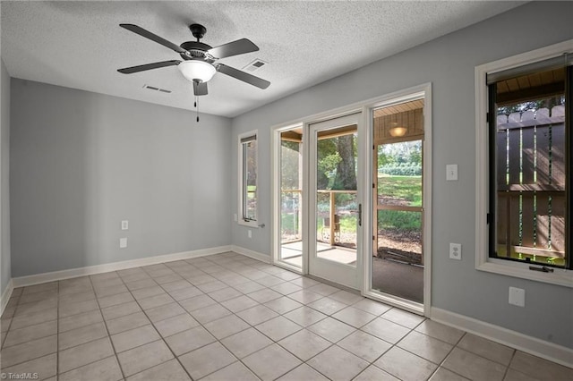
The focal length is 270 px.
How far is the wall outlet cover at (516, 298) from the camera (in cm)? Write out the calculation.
Edge pixels: (517, 287), (517, 306)
Physical size ~ 14.5 cm
Size in the image = 306 - 287 = 19 px
Distance from the camera = focal length * physical size / size in the image = 270 * 14.5 / 19 = 206.1 cm
